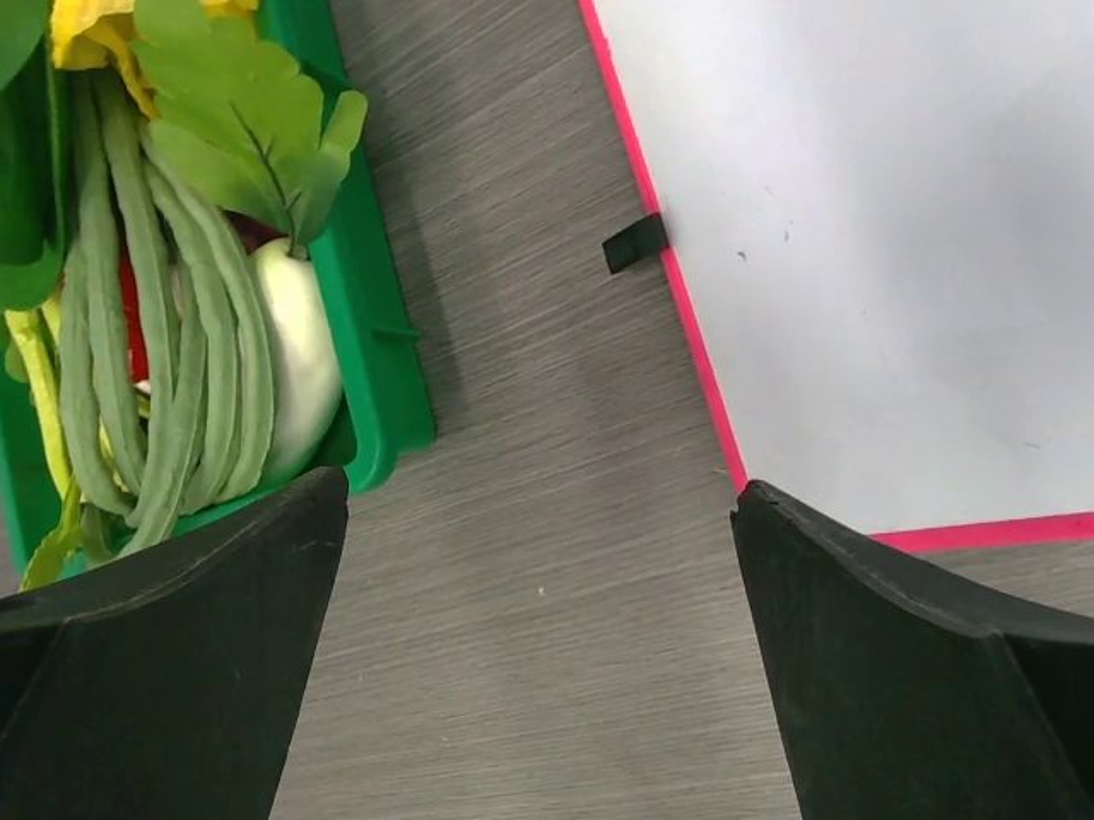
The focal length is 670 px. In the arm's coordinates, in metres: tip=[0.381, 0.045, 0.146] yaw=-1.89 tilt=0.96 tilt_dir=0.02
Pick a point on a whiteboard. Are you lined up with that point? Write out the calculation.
Whiteboard: at (872, 169)
Going straight down, the gripper lands at: (680, 459)
Offset right in the picture ≈ 0.069 m
Offset up in the picture ≈ 0.083 m
Picture right, in the arm's axes = (cos(yaw), sin(yaw)) = (cos(-1.89), sin(-1.89)) = (-0.314, -0.949)
Picture up, in the arm's axes = (-sin(yaw), cos(yaw)) = (0.949, -0.314)
Move = offset right × picture right + offset up × picture up = 0.069 × (-0.314, -0.949) + 0.083 × (0.949, -0.314) = (0.057, -0.092) m
New position = tip + move = (0.381, 0.045) + (0.057, -0.092) = (0.438, -0.047) m
Distance to move = √(0.057² + (-0.092)²) = 0.108 m
Lined up (within 0.02 m)? 0.108 ≥ 0.02, so no
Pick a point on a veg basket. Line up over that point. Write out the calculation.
Veg basket: at (385, 419)
Going straight down, the gripper lands at: (680, 459)
Offset right in the picture ≈ -0.096 m
Offset up in the picture ≈ 0.014 m
Picture right, in the arm's axes = (cos(yaw), sin(yaw)) = (cos(-1.89), sin(-1.89)) = (-0.314, -0.949)
Picture up, in the arm's axes = (-sin(yaw), cos(yaw)) = (0.949, -0.314)
Move = offset right × picture right + offset up × picture up = -0.096 × (-0.314, -0.949) + 0.014 × (0.949, -0.314) = (0.043, 0.087) m
New position = tip + move = (0.381, 0.045) + (0.043, 0.087) = (0.424, 0.132) m
Distance to move = √(0.043² + 0.087²) = 0.097 m
Lined up to begin with (within 0.02 m)? 0.097 ≥ 0.02, so no
